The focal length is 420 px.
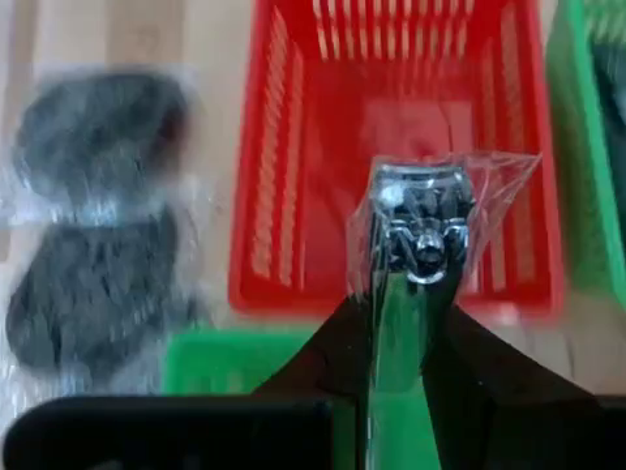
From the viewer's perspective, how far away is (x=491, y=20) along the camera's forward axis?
0.623 ft

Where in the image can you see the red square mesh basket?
(279, 170)

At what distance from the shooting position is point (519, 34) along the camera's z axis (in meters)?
0.170

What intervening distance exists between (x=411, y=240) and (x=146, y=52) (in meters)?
0.240

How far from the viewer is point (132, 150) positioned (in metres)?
0.218

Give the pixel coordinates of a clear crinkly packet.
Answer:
(419,229)

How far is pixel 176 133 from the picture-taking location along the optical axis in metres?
0.227

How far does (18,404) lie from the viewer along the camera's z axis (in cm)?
21.1

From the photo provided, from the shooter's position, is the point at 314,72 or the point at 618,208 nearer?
the point at 618,208

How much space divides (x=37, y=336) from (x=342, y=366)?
187mm

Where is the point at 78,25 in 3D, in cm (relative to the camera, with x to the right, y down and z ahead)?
(-13.7, -12.3, 26.3)

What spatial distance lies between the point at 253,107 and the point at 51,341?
139 millimetres

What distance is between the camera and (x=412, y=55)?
0.217 metres

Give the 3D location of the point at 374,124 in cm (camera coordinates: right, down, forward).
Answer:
(3.2, -5.6, 21.5)

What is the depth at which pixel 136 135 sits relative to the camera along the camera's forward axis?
220 millimetres

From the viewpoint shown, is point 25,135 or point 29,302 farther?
point 25,135

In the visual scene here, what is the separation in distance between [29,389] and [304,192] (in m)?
0.160

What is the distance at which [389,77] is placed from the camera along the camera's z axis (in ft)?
0.719

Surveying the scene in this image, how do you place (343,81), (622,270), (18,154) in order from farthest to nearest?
(18,154) → (343,81) → (622,270)
